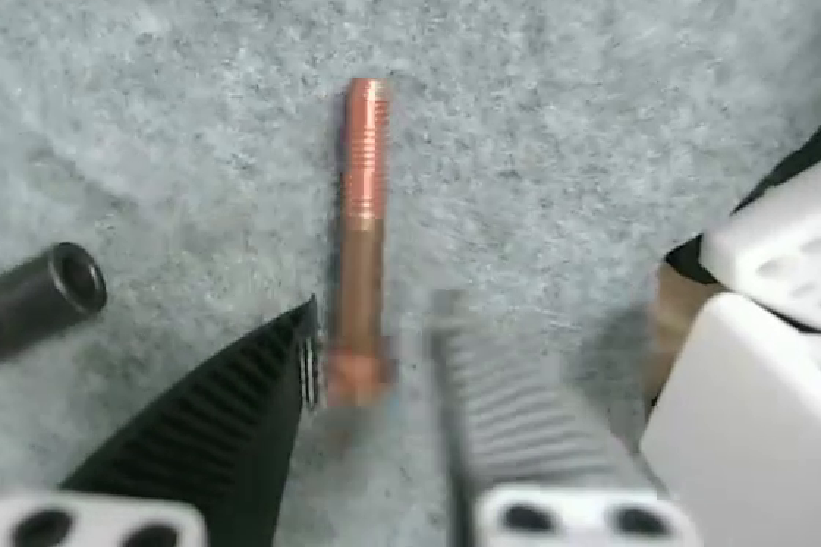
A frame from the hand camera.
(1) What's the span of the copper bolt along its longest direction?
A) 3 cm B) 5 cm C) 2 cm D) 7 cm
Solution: D
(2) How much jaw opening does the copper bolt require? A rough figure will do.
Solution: 1 cm
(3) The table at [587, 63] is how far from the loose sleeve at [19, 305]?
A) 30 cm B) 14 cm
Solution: B
